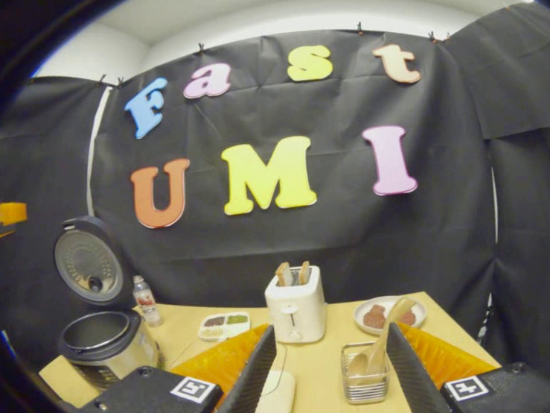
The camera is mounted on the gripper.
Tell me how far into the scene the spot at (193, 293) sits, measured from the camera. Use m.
0.891 m
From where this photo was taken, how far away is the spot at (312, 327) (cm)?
49.8 cm
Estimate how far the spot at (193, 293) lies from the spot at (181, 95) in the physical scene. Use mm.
986 mm
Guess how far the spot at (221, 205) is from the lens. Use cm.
90.2 cm
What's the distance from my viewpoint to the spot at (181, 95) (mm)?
950 mm
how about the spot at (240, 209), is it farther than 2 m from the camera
nope
